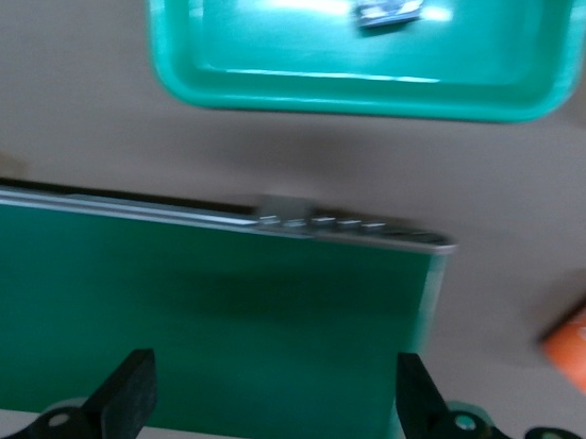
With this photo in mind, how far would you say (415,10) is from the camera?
0.745 feet

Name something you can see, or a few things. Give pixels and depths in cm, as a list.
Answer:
- green tray [283, 84]: 26.1 cm

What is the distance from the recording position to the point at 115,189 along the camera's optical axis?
304 mm

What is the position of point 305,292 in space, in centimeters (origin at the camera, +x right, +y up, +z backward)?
(0.8, -4.3, -24.2)

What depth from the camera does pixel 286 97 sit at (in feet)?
0.831

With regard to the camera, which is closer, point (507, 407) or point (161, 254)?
point (161, 254)

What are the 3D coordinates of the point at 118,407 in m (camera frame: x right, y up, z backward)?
(-0.051, -0.056, -0.123)

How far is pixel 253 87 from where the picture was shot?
0.258 meters

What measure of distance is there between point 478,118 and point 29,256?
0.283 meters

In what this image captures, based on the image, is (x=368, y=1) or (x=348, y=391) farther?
(x=348, y=391)

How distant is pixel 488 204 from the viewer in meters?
0.287

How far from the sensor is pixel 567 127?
0.872 ft

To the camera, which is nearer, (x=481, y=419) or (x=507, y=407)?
(x=481, y=419)

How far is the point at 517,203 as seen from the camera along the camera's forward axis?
0.937 ft

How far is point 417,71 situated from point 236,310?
0.618 feet

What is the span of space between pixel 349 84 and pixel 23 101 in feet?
0.737

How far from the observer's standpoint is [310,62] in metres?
0.264

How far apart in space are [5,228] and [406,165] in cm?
25.1
